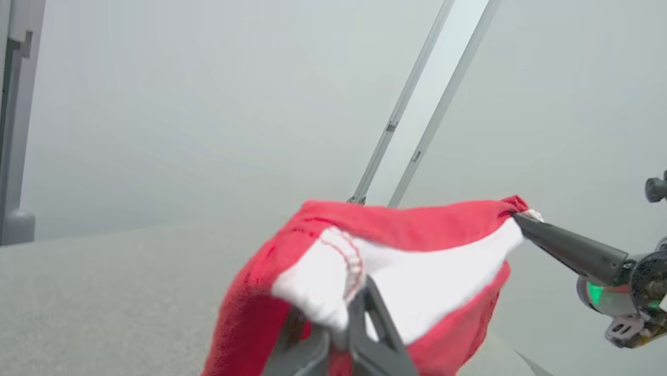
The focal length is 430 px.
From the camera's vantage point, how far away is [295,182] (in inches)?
46.75

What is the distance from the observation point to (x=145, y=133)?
779 millimetres

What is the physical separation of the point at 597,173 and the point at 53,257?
1170 mm

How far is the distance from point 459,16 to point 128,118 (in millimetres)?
939

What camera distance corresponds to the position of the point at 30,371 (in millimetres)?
287

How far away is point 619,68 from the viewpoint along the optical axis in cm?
106.4

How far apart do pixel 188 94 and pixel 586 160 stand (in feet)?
3.161

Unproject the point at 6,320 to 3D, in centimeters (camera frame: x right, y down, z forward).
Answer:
(-25.9, 10.4, 32.8)

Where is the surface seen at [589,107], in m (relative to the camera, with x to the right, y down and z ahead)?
(0.647, -0.204, 1.097)

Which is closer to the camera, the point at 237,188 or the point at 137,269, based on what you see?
the point at 137,269

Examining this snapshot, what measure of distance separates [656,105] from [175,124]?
3.561 feet

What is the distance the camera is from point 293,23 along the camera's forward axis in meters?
0.937

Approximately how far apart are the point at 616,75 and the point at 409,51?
548mm

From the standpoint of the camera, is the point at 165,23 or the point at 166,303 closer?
the point at 166,303

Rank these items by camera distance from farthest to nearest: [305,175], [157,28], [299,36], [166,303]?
[305,175], [299,36], [157,28], [166,303]

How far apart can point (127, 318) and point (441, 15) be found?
3.977 ft

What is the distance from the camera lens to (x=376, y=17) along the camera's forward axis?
3.723 feet

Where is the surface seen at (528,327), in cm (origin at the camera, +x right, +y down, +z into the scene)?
(57.2, 40.6, 119.5)

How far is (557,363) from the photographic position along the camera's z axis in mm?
1157

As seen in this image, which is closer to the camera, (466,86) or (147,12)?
(147,12)

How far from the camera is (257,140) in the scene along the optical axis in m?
1.003

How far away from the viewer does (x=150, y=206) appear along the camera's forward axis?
33.49 inches

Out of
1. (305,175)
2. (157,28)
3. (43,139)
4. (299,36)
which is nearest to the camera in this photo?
(43,139)
